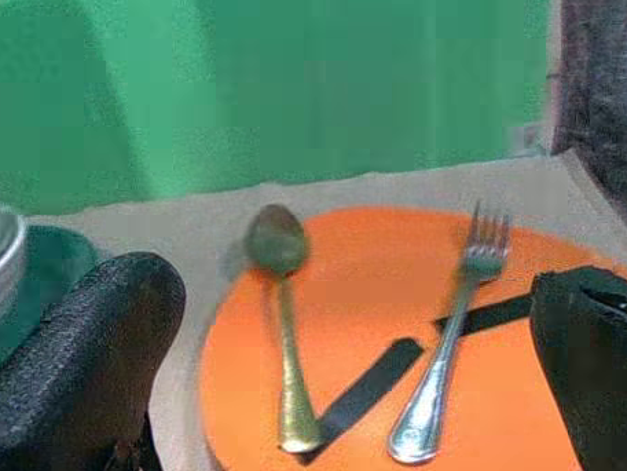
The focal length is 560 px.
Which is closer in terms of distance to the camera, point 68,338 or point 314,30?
point 68,338

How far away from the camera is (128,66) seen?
1.452ft

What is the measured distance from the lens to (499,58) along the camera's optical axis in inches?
17.13

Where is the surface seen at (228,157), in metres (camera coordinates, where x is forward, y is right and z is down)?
(0.483, -0.073, -0.067)

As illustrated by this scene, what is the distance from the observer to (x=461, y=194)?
1.301 feet

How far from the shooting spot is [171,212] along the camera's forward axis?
43.7cm

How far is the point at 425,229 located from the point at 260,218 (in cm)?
10.5

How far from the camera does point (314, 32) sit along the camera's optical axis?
425 millimetres

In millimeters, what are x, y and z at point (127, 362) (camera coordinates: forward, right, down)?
(77, -26, 18)

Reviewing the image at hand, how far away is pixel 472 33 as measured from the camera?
1.392 feet

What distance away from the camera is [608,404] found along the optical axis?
78 mm

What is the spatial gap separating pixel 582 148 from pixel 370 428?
24.40 inches

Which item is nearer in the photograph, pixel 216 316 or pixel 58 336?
pixel 58 336

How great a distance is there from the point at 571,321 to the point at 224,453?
0.182 meters

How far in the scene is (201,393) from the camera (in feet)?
0.868

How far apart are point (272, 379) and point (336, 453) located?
0.170 feet

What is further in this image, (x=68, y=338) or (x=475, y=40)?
(x=475, y=40)

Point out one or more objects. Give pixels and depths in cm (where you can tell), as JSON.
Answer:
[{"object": "black-handled knife", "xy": [366, 380], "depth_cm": 26.7}, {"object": "spoon", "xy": [285, 333], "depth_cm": 29.6}, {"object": "fork", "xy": [448, 349], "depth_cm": 26.7}, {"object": "orange plate", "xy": [510, 456]}]
